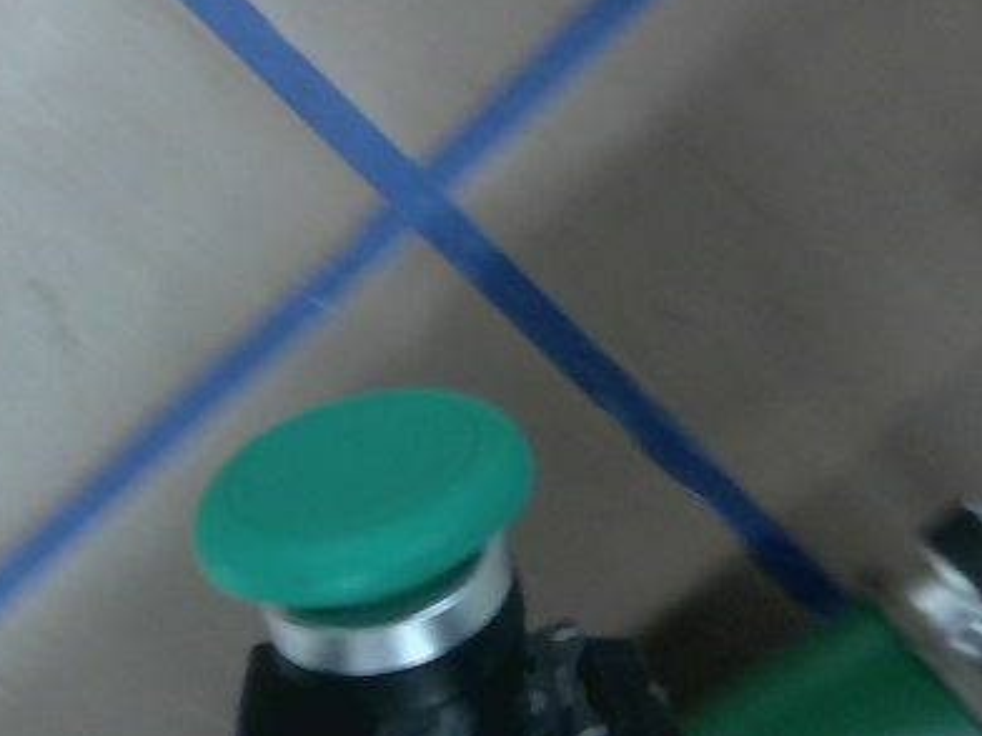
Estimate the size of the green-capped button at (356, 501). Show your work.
Real size: about 4.3 cm
Edges: (202, 560), (525, 438)
Size in pixels = sqrt((525 - 202)^2 + (560 - 438)^2) = 345 px
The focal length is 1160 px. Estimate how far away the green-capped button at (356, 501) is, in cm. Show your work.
Distance = focal length * real size / size in pixels = 1160 * 4.3 / 345 = 14.5 cm
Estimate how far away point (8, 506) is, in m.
0.28
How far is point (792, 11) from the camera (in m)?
0.24
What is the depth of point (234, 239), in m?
0.26
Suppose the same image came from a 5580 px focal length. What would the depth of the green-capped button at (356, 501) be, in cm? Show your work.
Distance = focal length * real size / size in pixels = 5580 * 4.3 / 345 = 69.5 cm
